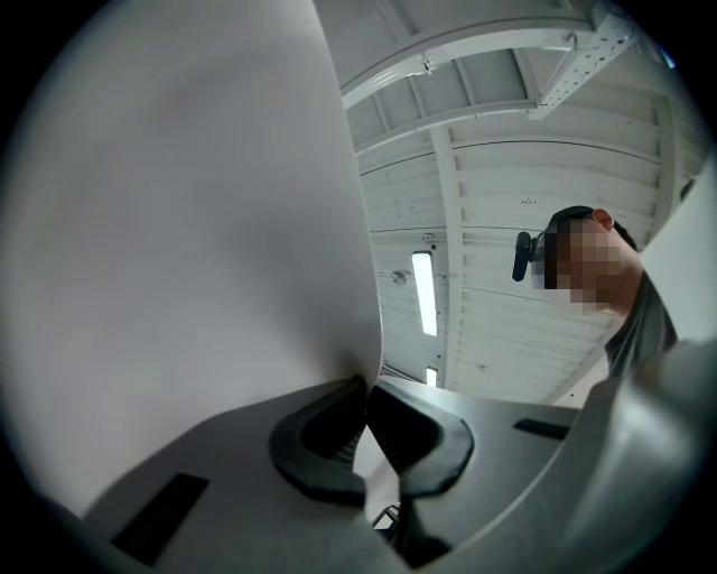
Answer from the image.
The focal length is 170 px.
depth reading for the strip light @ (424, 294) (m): 1.62
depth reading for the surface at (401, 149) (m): 1.23
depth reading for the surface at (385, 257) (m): 2.09
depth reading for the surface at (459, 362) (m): 2.20
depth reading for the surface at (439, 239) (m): 1.53
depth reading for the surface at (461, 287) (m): 1.59
